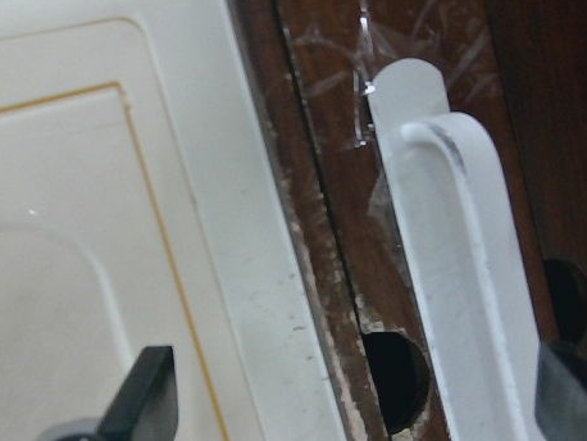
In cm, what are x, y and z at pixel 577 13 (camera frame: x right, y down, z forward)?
(11.5, -8.4, 23.6)

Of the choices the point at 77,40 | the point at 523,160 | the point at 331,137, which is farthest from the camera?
the point at 523,160

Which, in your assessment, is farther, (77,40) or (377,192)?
(377,192)

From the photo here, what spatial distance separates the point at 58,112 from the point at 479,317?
160mm

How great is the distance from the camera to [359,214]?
0.211 metres

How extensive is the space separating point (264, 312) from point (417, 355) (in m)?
0.060

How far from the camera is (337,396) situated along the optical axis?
0.710 ft

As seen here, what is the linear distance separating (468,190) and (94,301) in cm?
12.2

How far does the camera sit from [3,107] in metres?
0.177

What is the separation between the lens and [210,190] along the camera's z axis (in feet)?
0.654

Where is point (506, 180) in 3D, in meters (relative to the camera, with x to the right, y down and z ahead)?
(0.083, -0.016, 0.230)

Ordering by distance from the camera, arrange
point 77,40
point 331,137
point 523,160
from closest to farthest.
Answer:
point 77,40 → point 331,137 → point 523,160

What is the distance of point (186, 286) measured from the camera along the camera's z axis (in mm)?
200

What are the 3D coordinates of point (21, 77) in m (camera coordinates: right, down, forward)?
(-0.081, -0.042, 0.178)

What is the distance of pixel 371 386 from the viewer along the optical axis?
0.216 metres

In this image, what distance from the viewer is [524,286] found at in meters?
0.192

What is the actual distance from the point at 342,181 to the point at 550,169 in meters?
0.091

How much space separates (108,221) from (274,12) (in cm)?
8.6

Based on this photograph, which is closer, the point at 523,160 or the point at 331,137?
the point at 331,137

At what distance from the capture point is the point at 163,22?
0.624 ft

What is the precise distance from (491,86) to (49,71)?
155 mm

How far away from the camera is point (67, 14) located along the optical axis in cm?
18.1
